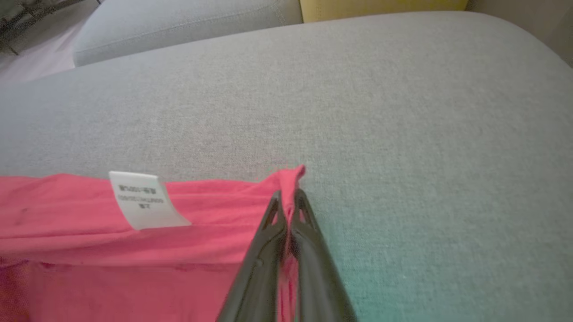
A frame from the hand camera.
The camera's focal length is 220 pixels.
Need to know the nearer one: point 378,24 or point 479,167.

Point 479,167.

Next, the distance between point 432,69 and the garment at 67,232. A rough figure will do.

35 centimeters.

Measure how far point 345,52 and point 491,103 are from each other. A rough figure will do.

15 centimeters.

